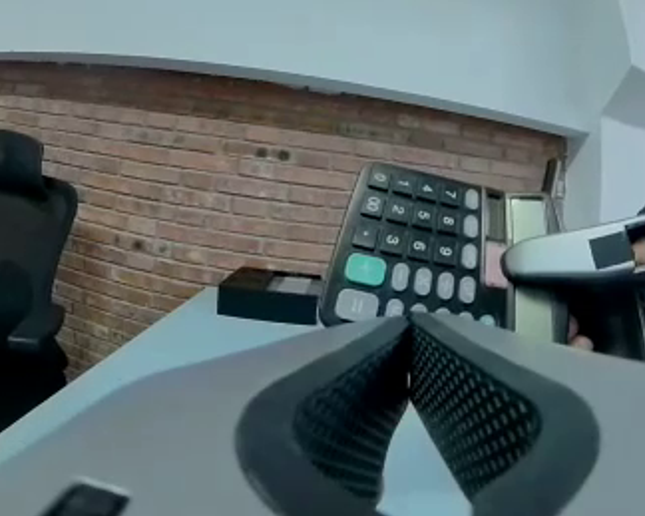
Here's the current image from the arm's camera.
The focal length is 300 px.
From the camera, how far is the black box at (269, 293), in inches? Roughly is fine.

Approx. 30 in

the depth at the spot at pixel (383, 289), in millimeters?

Approx. 170 mm

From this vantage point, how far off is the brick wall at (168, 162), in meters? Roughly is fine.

Approx. 0.93 m

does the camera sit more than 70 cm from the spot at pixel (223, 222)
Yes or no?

Yes

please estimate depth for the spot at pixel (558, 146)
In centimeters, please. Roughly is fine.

Approx. 85 cm

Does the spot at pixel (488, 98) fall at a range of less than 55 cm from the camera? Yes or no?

No

